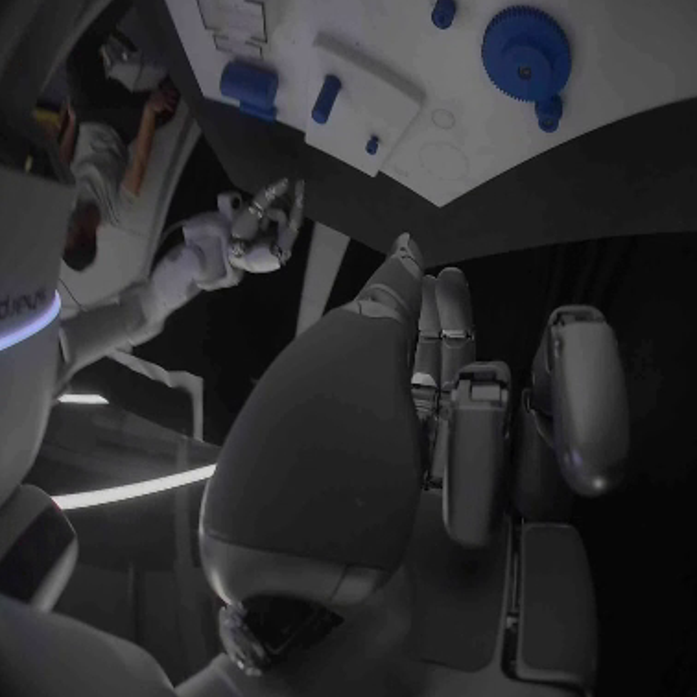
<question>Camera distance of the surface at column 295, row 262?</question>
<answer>~1.482 meters</answer>
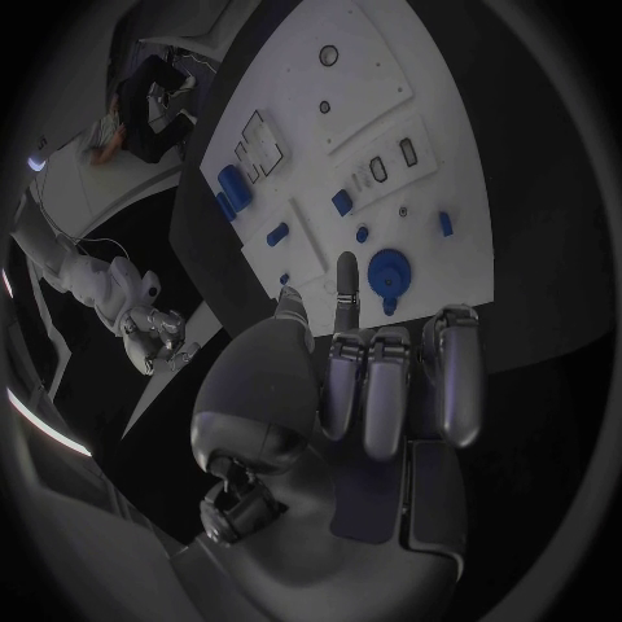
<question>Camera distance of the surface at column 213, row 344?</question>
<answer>~1.300 meters</answer>
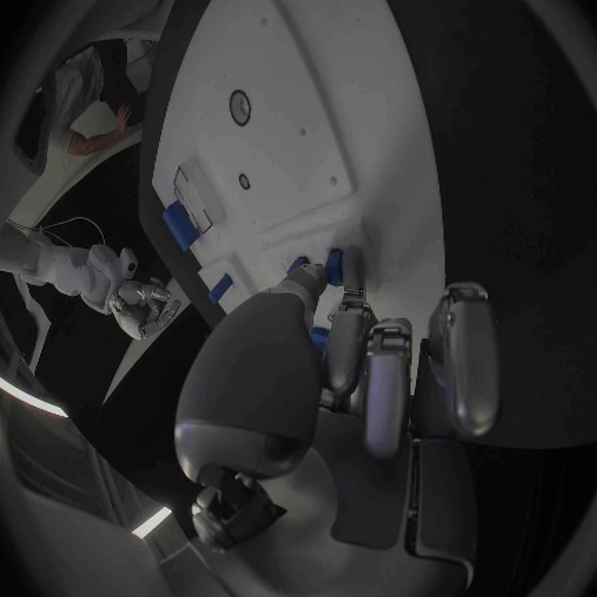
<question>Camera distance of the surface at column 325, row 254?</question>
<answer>~0.149 meters</answer>
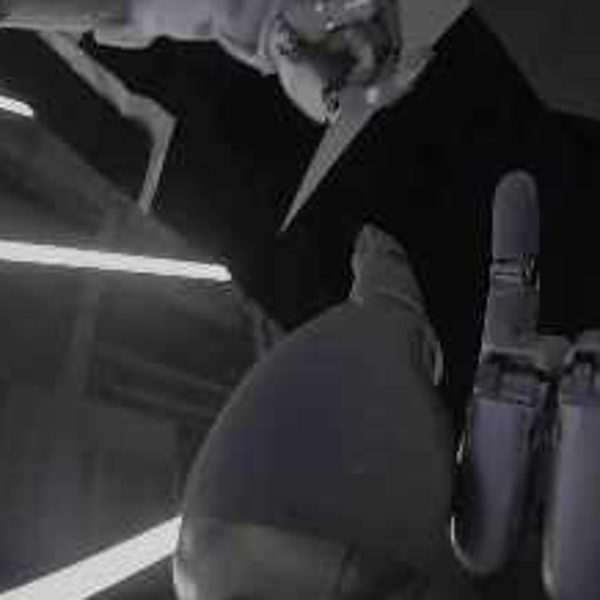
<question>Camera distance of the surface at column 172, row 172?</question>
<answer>~1.271 meters</answer>
